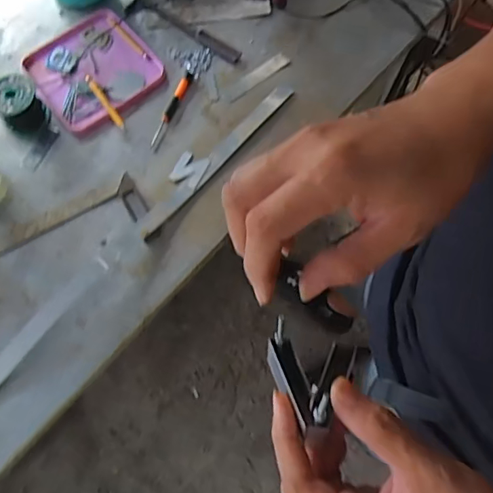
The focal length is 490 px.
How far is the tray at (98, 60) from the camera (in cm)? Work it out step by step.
Endpoints: (45, 105), (145, 42)
Real size ~ 19.2 cm
Apparent size = sqrt((145 - 45)**2 + (105 - 42)**2) = 118 px
Distance from the camera = focal length * real size / apparent size = 490 * 19.2 / 118 = 79.7 cm
